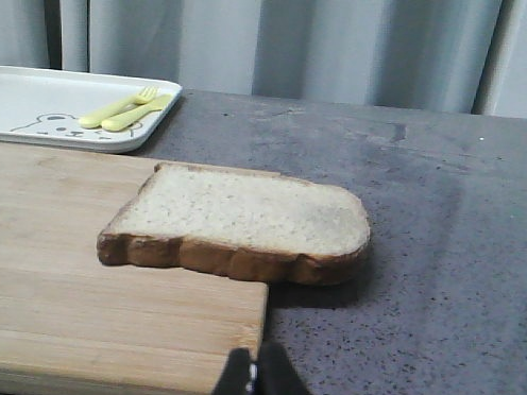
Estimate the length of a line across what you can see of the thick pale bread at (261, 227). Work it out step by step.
Physical span ~ 13.6 cm
Edge pixels: (119, 211), (368, 239)
Span in the image = sqrt((368 - 119)**2 + (239 - 211)**2) = 251 px
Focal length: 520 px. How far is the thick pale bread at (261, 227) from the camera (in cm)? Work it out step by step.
Distance from the camera = focal length * physical span / span in the image = 520 * 13.6 / 251 = 28.2 cm
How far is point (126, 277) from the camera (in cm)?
26.0
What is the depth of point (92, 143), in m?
0.449
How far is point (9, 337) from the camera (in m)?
0.214
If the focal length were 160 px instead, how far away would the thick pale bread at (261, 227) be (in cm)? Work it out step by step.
Distance from the camera = focal length * physical span / span in the image = 160 * 13.6 / 251 = 8.7 cm
